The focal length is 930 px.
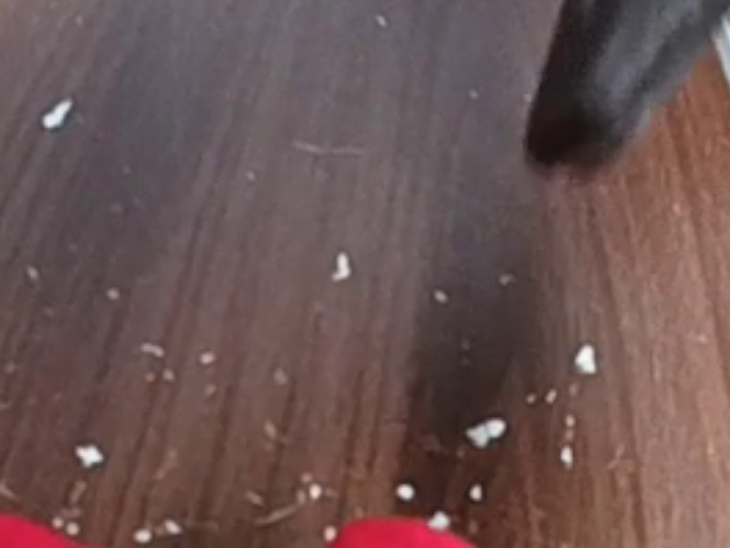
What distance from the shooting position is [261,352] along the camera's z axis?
158mm

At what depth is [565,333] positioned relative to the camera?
188mm

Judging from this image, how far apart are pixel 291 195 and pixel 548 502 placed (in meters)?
0.08

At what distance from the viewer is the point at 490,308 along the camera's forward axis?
18.5 centimetres

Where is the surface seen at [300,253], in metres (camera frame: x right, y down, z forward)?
(-0.012, -0.004, 0.176)

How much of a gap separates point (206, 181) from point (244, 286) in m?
0.03

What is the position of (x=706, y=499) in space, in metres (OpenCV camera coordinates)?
(0.069, 0.043, 0.175)

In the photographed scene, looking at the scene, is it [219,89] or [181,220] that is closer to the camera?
[181,220]

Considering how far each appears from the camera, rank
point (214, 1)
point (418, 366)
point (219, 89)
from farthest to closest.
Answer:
1. point (214, 1)
2. point (219, 89)
3. point (418, 366)

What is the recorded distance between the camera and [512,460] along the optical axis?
16.3 cm

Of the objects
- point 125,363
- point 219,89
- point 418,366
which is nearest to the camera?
point 125,363

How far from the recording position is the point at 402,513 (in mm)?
148

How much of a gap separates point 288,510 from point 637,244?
11.6 cm

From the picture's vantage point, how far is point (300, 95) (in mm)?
206

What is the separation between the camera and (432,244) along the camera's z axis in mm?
190

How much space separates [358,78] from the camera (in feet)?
0.71

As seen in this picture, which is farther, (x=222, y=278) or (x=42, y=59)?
(x=42, y=59)

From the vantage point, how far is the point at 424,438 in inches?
6.25

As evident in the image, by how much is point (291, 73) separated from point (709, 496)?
0.421 ft

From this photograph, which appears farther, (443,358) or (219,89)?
(219,89)

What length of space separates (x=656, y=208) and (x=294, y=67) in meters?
0.10

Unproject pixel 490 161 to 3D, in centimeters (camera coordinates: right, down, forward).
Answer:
(2.9, -2.6, 21.5)
